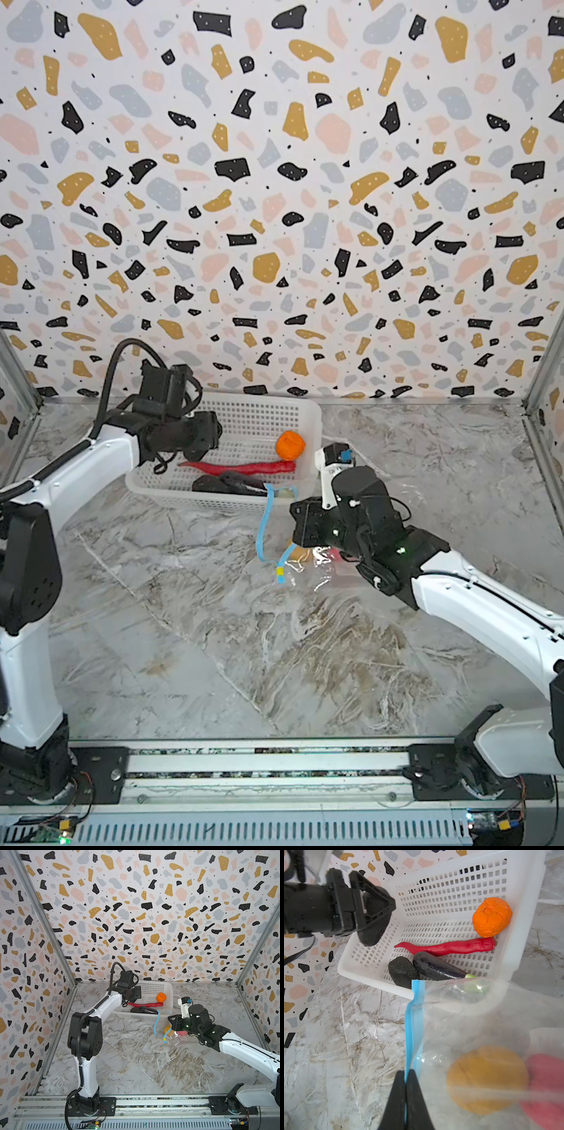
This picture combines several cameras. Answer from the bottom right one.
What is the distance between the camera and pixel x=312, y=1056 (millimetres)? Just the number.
420
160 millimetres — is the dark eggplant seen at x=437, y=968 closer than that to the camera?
No
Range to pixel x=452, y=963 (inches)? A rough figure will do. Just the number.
13
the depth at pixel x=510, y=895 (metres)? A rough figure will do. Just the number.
0.30
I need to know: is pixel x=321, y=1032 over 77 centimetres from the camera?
No
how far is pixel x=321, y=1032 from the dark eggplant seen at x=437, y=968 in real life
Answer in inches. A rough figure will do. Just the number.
16
